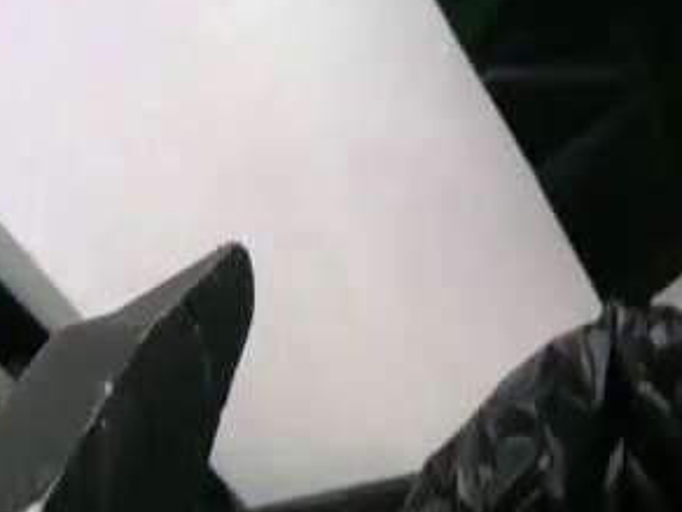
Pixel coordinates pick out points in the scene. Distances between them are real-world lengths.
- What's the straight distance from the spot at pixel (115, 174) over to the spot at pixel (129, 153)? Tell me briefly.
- approx 3.5 cm
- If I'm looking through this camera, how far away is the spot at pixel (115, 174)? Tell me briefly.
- The depth is 78.0 cm.
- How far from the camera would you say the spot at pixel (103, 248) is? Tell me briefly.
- I'd estimate 85.8 cm.
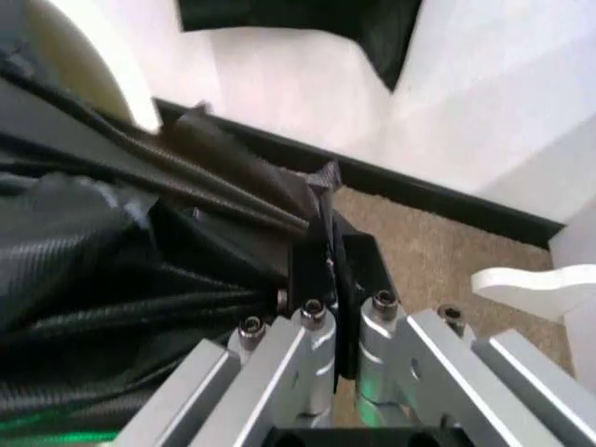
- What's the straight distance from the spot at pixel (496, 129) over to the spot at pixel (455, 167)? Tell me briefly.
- approx 7.3 cm
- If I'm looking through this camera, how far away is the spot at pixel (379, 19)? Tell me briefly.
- The depth is 34.3 cm.
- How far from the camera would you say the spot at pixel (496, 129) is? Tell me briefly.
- I'd estimate 43.3 cm.
